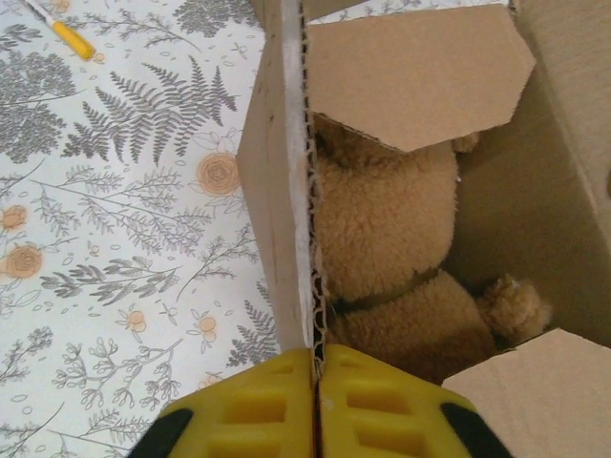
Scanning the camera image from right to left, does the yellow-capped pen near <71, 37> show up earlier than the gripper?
no
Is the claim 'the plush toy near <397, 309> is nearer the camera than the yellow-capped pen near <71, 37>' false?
no
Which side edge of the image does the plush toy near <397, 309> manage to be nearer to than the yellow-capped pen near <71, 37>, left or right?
right
